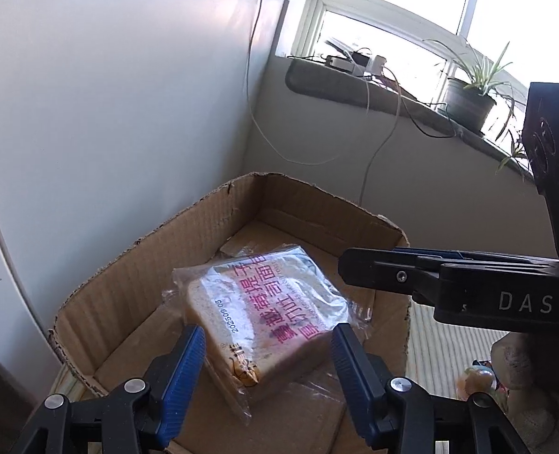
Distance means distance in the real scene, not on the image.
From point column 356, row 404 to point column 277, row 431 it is 4.0 inches.
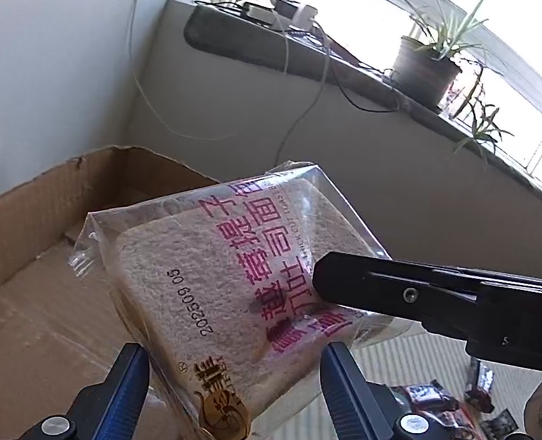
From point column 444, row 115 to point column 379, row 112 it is 6.9 inches.
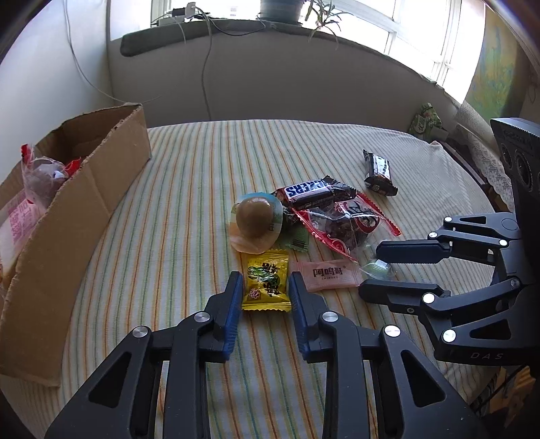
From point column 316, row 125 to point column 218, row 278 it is 10.4 inches.
